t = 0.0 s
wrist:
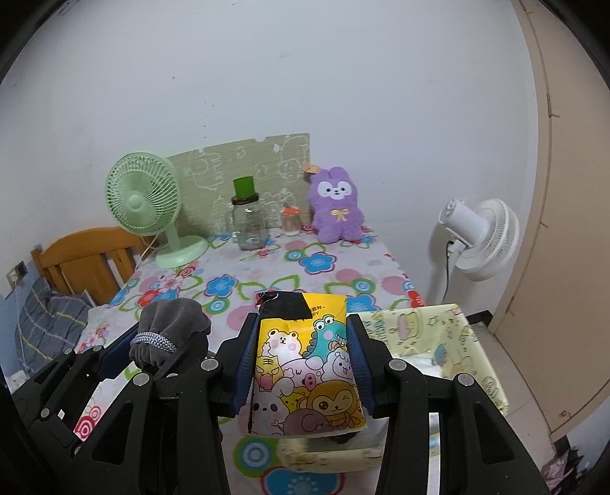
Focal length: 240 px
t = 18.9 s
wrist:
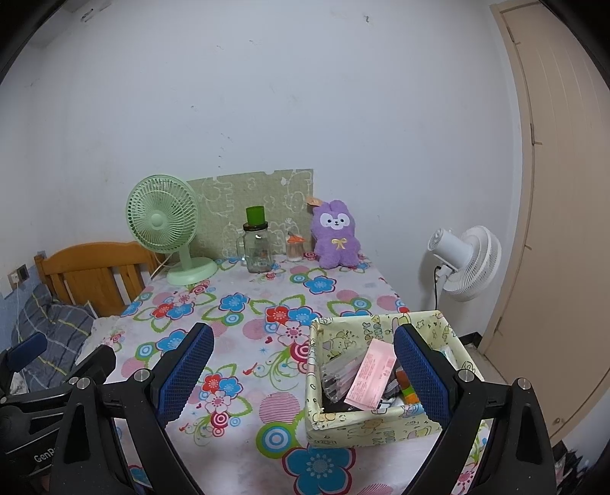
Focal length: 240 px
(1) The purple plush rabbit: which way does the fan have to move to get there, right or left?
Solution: right
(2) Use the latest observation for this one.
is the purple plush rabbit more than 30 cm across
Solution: no
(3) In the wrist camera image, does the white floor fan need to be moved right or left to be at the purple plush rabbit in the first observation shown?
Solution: left
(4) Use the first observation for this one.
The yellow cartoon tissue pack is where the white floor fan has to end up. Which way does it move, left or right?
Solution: left
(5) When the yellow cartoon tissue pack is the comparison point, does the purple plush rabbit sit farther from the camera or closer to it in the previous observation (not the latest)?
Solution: farther
